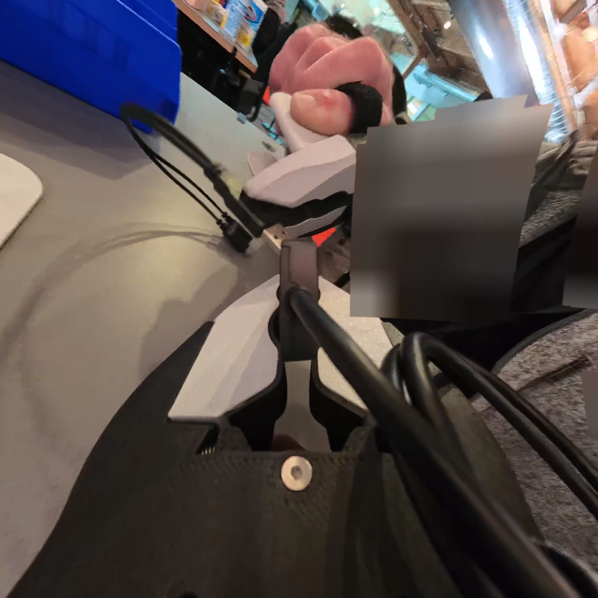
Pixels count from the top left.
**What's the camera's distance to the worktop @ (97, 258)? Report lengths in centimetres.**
18.0 cm from the camera.

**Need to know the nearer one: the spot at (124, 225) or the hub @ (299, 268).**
The hub @ (299, 268) is in front.

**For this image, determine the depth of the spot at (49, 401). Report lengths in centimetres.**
Depth: 12.4 cm.

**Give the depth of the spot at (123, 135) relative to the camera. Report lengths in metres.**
It's roughly 0.279 m from the lens.

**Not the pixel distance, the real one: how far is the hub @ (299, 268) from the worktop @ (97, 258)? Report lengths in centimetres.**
They're about 17.0 cm apart.

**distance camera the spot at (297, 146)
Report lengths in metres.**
It's roughly 0.120 m from the lens.

